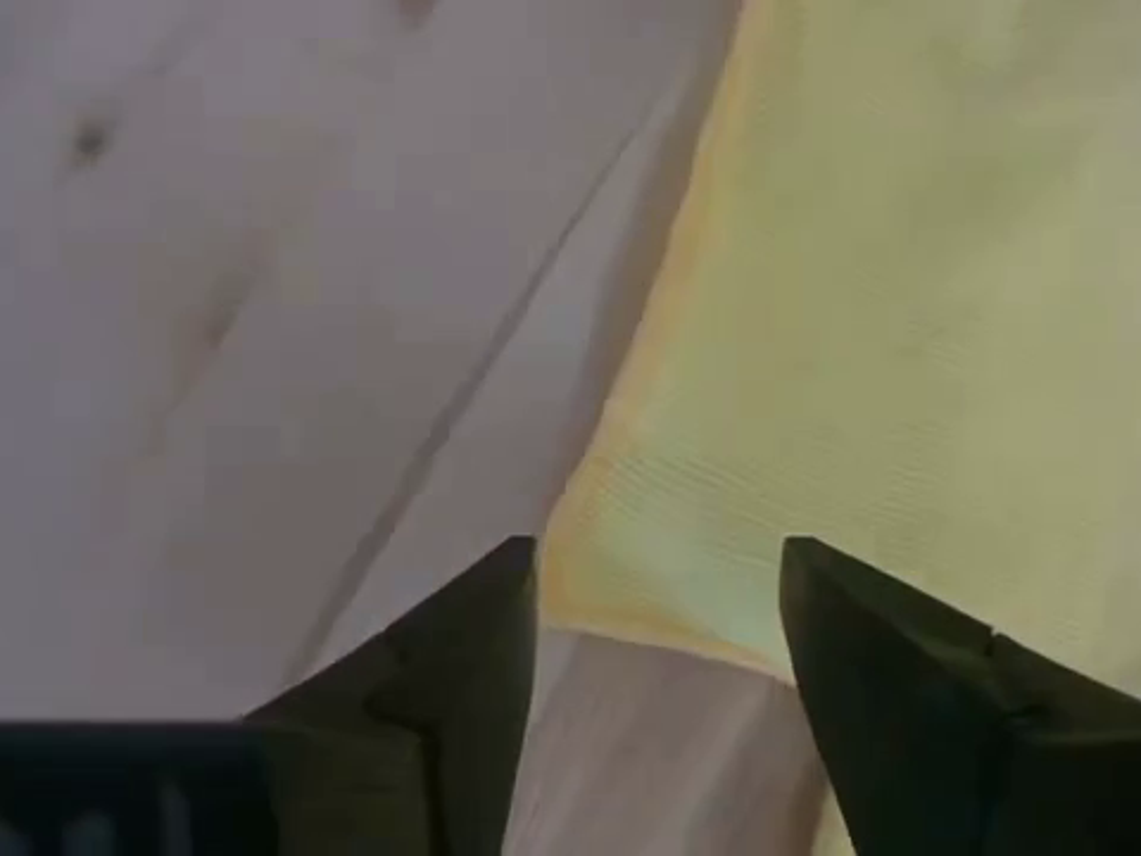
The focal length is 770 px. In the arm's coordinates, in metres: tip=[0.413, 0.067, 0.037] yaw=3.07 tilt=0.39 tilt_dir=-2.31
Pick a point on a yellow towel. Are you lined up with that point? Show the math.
Yellow towel: pixel (982, 369)
Spot straight below the gripper: (581, 514)
Error right in the picture ~ 0.096 m
Error up in the picture ~ 0.030 m
Picture right, in the arm's axes = (cos(yaw), sin(yaw)) = (cos(3.07), sin(3.07)) = (-0.997, 0.072)
Picture up, in the arm's axes = (-sin(yaw), cos(yaw)) = (-0.072, -0.997)
Move = error right * picture right + error up * picture up = 0.096 * (-0.997, 0.072) + 0.030 * (-0.072, -0.997) = (-0.098, -0.023) m
Goal = tip + move = (0.413, 0.067) + (-0.098, -0.023) = (0.315, 0.044) m
Distance to move = sqrt((-0.098)**2 + (-0.023)**2) = 0.101 m
Lined up (within 0.02 m)? 0.101 >= 0.02, so no
